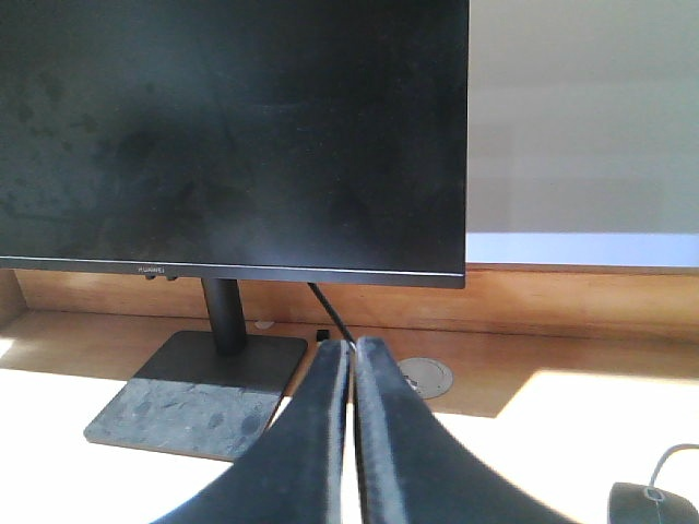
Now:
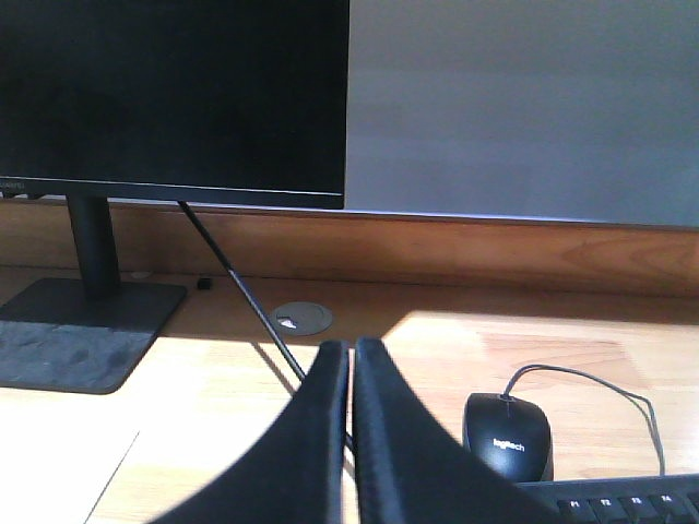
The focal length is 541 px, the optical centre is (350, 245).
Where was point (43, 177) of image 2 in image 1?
[179, 262]
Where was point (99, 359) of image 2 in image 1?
[233, 424]
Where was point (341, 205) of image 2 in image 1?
[463, 285]
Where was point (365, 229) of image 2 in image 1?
[483, 280]
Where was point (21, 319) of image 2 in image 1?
[163, 377]
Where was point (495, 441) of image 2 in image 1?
out of view
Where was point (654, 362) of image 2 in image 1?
out of view
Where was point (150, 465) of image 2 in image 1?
out of view
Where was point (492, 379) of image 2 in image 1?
[635, 463]
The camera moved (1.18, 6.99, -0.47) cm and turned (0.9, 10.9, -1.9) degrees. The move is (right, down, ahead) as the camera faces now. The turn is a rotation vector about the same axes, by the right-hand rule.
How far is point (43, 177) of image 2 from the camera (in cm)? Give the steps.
Match in image 1: (179, 262)
Lens distortion: small
With the camera's turn undone = (179, 262) rotated by (-0.9, -10.9, 1.9) degrees = (56, 264)
Parallax in y = 264 − 177 = 87 px
Pixels from centre = 264 − 245 = 19 px
Depth = (focal length × move down − pixels from centre × move ahead) ÷ parallax = (541 × 6.99 − 19 × (-0.47)) ÷ 87 = (3781.59 − (-8.93)) ÷ 87 = 3790.52 ÷ 87 = 43.6 cm
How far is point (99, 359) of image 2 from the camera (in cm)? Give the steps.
Match in image 1: (233, 424)
Lens distortion: small
With the camera's turn undone = (233, 424) rotated by (-0.9, -10.9, 1.9) degrees = (112, 439)
Parallax in y = 439 − 359 = 80 px
Pixels from centre = 439 − 245 = 194 px
Depth = (focal length × move down − pixels from centre × move ahead) ÷ parallax = (541 × 6.99 − 194 × (-0.47)) ÷ 80 = (3781.59 − (-91.18)) ÷ 80 = 3872.77 ÷ 80 = 48.4 cm
